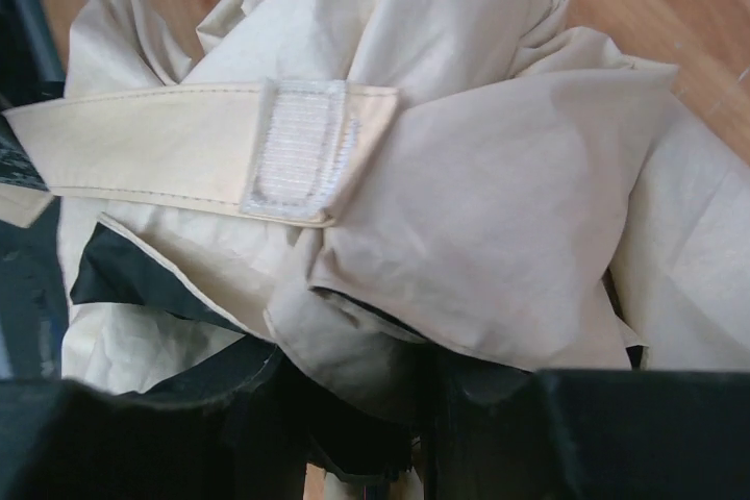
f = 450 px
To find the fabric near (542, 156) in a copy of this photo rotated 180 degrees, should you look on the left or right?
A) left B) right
A

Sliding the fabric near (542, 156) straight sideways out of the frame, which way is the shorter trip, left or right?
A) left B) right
B

